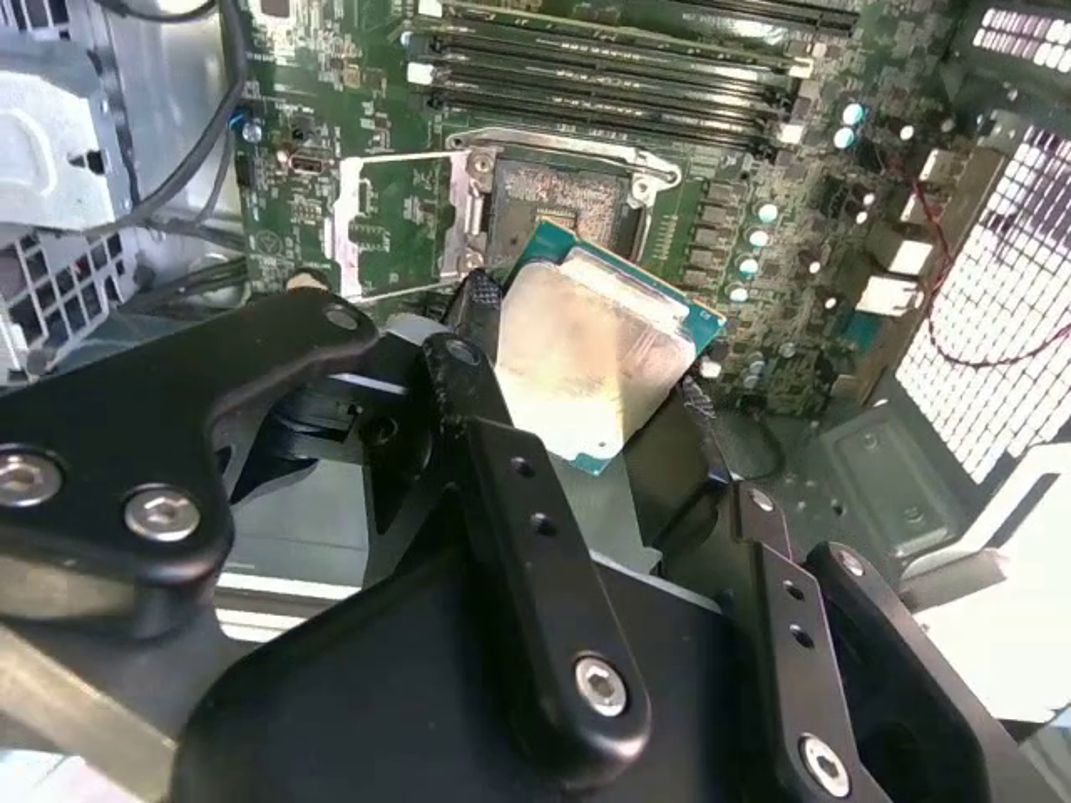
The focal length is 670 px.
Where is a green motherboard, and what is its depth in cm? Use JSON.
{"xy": [727, 143], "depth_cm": 27.9}
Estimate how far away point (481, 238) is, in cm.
30.3
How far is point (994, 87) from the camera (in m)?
0.251
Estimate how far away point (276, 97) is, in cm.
27.5
